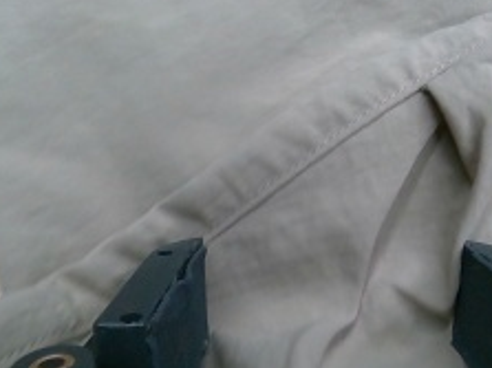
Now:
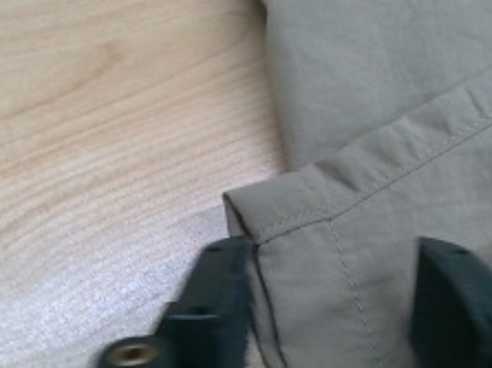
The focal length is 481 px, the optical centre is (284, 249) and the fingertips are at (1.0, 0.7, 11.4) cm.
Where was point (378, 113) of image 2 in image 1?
[112, 221]
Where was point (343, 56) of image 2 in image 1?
[52, 164]
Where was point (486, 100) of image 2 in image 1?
[243, 181]
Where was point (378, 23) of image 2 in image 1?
[85, 120]
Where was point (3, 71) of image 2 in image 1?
out of view
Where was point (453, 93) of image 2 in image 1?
[201, 180]
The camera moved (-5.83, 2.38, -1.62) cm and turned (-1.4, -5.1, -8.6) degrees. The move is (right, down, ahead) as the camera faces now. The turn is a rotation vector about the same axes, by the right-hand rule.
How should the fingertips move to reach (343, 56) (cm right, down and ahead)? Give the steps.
Same point in image 1: (52, 164)
Lens distortion: small
With the camera's turn undone = (52, 164) rotated by (1.4, 5.1, 8.6) degrees = (117, 126)
Shift in x = 117 - 343 = -226 px
Pixels from centre = 117 - 284 = -167 px
Depth = (focal length * move right - pixels from centre * move ahead) / shift = (481 * (-5.83) - (-167) * (-1.62)) / (-226) = (-2804.23 - 270.54) / (-226) = -3074.77 / (-226) = 13.6 cm
Right of the camera = (x - centre x) * depth / focal length = (343 - 284) * 13.6 / 481 = 1.7 cm
Down from the camera = (y - centre y) * depth / focal length = (56 - 249) * 13.6 / 481 = -5.5 cm
From the fingertips = (right, down, depth) - fingertips = (1.7, -5.5, 13.6) - (1.0, 0.7, 11.4) = (0.7, -6.2, 2.2) cm
Is that point where the fingertips would close? no
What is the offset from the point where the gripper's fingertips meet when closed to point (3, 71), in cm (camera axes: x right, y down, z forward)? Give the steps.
Same point in image 1: out of view, so can't triangulate
Depth by eye ~ 13.2 cm
Right of the camera = (x - centre x) * depth / focal length = (3 - 284) * 13.2 / 481 = -7.7 cm
Down from the camera = (y - centre y) * depth / focal length = (71 - 249) * 13.2 / 481 = -4.9 cm
From the fingertips = (right, down, depth) - fingertips = (-7.7, -4.9, 13.2) - (1.0, 0.7, 11.4) = (-8.7, -5.6, 1.8) cm
Is that point where the fingertips would close? no
